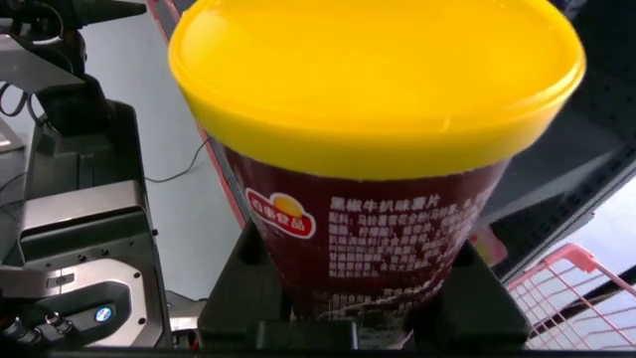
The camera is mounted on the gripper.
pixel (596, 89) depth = 16.6 in
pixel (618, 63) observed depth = 15.4 in
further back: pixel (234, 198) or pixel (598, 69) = pixel (234, 198)
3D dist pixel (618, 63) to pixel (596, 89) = 1.5 in
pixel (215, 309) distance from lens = 2.9 in
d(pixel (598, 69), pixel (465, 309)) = 19.6 in
